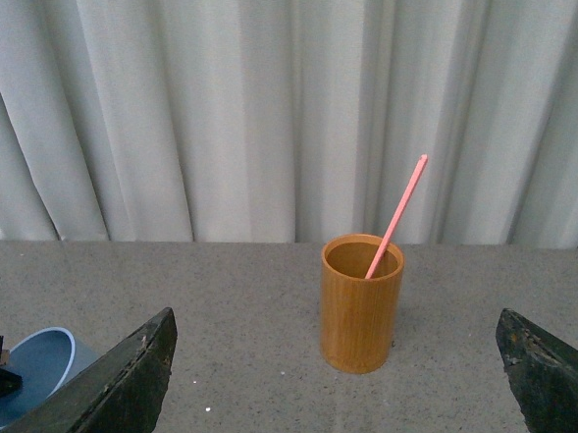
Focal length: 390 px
What is the depth gap between the gripper fingertips and the slim pink chopstick, along the approach direction only? Roughly is fine. Answer: 30 cm
Is the slim pink chopstick on the gripper's right or left side? Answer: right
